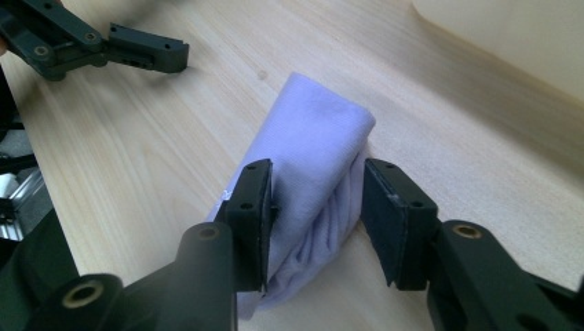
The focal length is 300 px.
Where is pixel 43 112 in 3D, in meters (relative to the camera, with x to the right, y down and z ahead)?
(-0.187, -0.040, 0.224)

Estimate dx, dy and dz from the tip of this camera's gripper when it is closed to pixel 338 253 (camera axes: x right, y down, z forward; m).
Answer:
(0.010, 0.029, 0.009)

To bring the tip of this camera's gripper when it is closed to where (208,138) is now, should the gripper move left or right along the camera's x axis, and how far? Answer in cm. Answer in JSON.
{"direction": "left", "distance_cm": 5.5}

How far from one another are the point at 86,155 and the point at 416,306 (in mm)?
208

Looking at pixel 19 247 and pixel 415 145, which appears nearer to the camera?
pixel 415 145

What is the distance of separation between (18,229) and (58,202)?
142.0 cm

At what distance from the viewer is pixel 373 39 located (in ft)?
0.48

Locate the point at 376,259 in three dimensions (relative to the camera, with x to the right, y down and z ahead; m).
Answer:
(0.034, 0.038, 0.119)

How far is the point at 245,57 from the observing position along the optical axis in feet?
0.57

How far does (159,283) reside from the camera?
6.0 cm

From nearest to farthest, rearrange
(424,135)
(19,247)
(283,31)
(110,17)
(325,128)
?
(325,128)
(424,135)
(283,31)
(110,17)
(19,247)

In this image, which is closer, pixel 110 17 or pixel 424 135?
pixel 424 135

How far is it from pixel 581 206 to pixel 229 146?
0.15 m

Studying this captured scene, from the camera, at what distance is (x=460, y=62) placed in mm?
129

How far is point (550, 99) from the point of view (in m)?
0.11

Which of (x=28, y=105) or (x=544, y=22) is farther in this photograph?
(x=28, y=105)

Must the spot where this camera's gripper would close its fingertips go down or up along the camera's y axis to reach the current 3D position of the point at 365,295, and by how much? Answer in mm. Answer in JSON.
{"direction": "down", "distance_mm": 45}

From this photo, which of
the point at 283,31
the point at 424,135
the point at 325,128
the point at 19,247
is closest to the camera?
the point at 325,128

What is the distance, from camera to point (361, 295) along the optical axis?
0.12 metres

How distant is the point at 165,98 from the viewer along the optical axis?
0.607 feet

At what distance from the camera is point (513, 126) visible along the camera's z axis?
11.5cm

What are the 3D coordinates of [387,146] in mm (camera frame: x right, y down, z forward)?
(42, -8, 130)

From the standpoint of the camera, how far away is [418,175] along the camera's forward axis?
123 mm

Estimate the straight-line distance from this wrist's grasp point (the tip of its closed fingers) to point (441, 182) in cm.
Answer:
5.1

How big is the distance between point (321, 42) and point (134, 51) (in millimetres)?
102

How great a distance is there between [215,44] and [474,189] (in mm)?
160

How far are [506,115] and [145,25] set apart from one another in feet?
0.75
